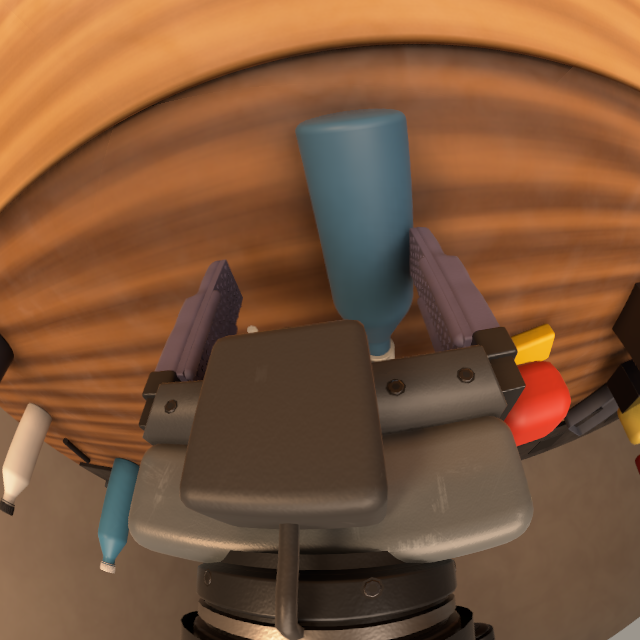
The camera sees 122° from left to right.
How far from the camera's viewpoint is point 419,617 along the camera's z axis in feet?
0.105

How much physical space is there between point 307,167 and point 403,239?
0.058 meters

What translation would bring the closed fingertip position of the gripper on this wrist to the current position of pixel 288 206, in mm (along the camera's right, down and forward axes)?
(-19, -40, 18)

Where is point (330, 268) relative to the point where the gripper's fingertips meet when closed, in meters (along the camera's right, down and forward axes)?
(0.006, 0.001, 0.006)

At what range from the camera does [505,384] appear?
2.83 inches

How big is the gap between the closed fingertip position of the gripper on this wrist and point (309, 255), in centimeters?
4.6

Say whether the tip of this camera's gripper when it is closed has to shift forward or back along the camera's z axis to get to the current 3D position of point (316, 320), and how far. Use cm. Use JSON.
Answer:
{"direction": "forward", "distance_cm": 8.5}

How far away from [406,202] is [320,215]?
0.136 feet

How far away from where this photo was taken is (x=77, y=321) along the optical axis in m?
0.232

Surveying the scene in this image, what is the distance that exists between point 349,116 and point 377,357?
162 millimetres

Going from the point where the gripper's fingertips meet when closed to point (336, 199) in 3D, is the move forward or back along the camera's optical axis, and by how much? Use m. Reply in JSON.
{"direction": "back", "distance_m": 0.031}

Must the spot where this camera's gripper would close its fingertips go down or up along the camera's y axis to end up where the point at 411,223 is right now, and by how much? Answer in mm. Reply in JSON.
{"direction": "up", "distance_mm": 19}

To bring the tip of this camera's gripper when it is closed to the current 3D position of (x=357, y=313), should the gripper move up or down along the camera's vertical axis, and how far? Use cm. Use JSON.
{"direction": "down", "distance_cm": 2.6}

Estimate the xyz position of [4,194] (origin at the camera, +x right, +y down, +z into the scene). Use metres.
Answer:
(-0.238, -0.095, 0.121)

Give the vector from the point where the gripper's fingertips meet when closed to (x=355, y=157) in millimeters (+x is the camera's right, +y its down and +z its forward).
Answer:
(14, -36, -48)

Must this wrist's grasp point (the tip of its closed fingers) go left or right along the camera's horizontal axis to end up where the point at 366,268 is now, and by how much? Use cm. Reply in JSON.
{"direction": "right", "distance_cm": 2.3}

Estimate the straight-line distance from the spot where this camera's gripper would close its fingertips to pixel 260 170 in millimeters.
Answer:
67

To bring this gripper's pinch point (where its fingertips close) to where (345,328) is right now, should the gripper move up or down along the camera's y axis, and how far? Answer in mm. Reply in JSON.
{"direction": "down", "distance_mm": 31}

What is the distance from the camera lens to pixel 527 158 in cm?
14.5

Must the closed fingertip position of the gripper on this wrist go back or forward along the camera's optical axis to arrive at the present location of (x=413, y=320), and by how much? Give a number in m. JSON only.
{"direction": "forward", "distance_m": 0.088}
